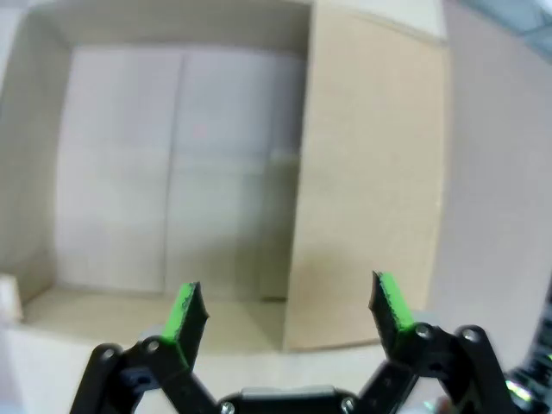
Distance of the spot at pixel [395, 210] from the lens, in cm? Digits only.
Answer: 22
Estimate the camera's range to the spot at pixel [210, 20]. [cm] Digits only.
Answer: 21
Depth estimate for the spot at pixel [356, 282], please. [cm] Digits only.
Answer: 22
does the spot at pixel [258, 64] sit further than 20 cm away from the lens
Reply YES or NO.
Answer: YES
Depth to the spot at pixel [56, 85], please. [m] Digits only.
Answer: 0.23
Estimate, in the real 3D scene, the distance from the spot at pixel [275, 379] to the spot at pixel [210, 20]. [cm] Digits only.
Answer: 28
